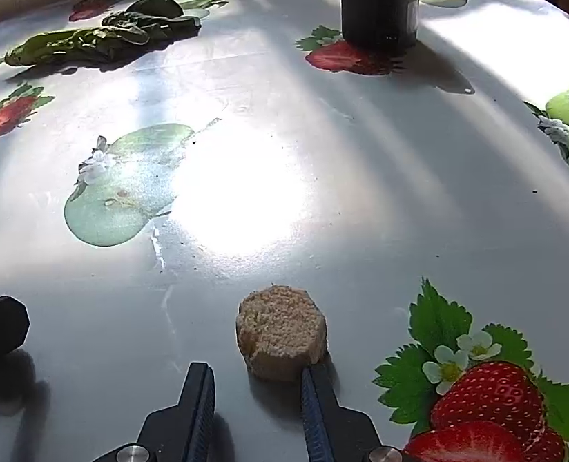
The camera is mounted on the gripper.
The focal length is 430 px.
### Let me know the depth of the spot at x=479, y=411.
about 11.4 cm

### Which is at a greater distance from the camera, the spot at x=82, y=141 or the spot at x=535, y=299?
the spot at x=82, y=141

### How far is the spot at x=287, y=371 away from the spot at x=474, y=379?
about 6.1 cm

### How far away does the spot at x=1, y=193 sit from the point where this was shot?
about 20.6 cm

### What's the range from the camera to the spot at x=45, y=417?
about 12.0 cm

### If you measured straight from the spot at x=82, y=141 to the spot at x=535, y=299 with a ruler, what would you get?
about 24.5 cm

